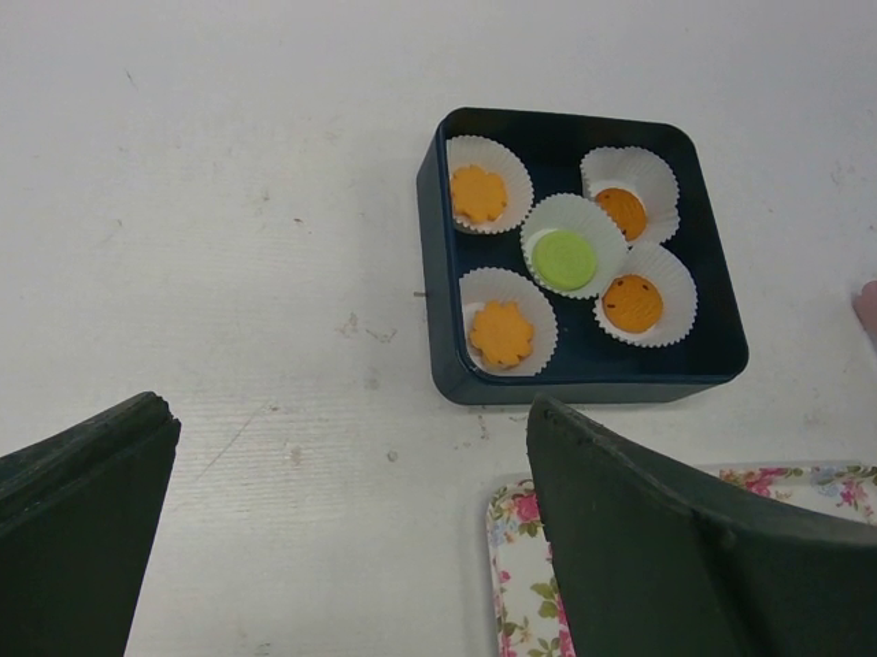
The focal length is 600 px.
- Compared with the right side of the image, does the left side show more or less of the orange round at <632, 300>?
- Less.
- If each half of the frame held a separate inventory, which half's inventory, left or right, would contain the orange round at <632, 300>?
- Right.
